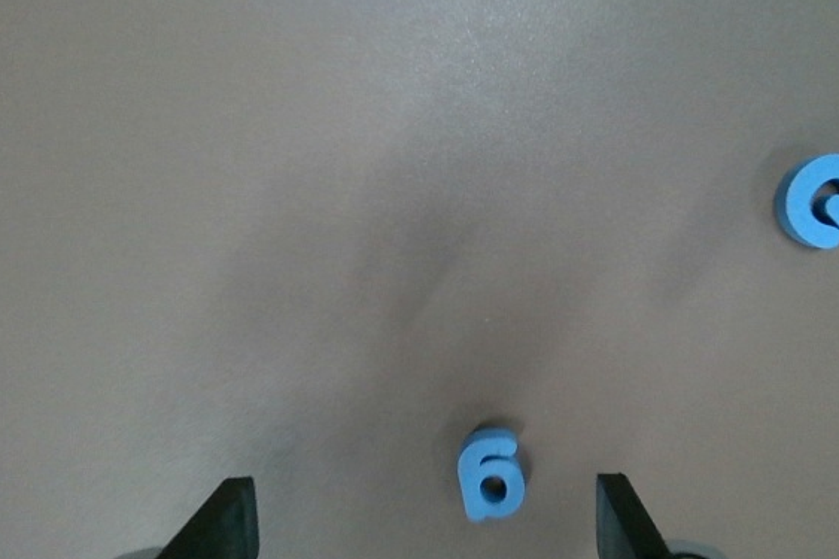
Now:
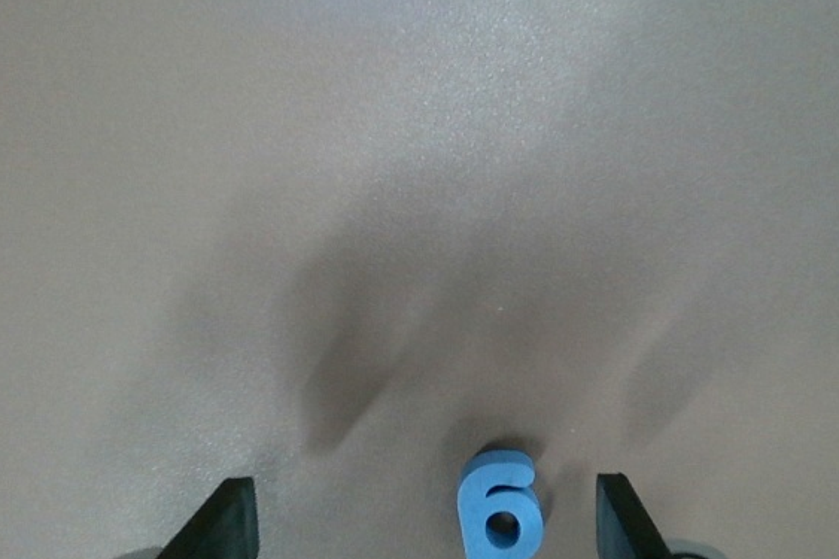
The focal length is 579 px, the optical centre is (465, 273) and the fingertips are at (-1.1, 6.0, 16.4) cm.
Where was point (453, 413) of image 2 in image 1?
[452, 399]
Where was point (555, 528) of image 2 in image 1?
[534, 487]
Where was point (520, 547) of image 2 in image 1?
[507, 502]
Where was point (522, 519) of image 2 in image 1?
[508, 481]
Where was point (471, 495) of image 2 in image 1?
[468, 464]
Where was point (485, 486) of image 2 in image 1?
[478, 457]
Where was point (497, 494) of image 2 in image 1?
[488, 462]
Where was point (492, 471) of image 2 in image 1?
[484, 445]
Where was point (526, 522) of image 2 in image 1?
[512, 483]
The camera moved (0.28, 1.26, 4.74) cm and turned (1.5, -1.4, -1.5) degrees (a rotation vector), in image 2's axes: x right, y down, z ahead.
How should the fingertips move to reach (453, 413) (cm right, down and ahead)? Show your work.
Match in image 1: (452, 399)
Lens distortion: small, but the parallax is too slight for a reliable depth
Estimated depth ≈ 17.2 cm
Right of the camera = (x - centre x) * depth / focal length = (453 - 465) * 17.2 / 579 = -0.4 cm
Down from the camera = (y - centre y) * depth / focal length = (413 - 273) * 17.2 / 579 = 4.2 cm
From the fingertips = (right, down, depth) - fingertips = (-0.4, 4.2, 17.2) - (-1.1, 6.0, 16.4) = (0.7, -1.8, 0.8) cm
Is that point where the fingertips would close? maybe
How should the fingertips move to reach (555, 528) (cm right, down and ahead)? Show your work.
Match in image 1: (534, 487)
Lens distortion: small
Corrected for the turn = (534, 487) rotated by (-1.5, 1.4, 1.5) degrees = (543, 507)
Parallax in y = 507 - 528 = -21 px
Pixels from centre = 507 - 273 = 234 px
Depth = (focal length * move down - pixels from centre * move ahead) / parallax = (579 * 1.26 - 234 * 4.74) / (-21) = (729.54 - 1109.16) / (-21) = -379.62 / (-21) = 18.1 cm
Right of the camera = (x - centre x) * depth / focal length = (555 - 465) * 18.1 / 579 = 2.8 cm
Down from the camera = (y - centre y) * depth / focal length = (528 - 273) * 18.1 / 579 = 8.0 cm
From the fingertips = (right, down, depth) - fingertips = (2.8, 8.0, 18.1) - (-1.1, 6.0, 16.4) = (3.9, 2.0, 1.7) cm
Is that point where the fingertips would close? no
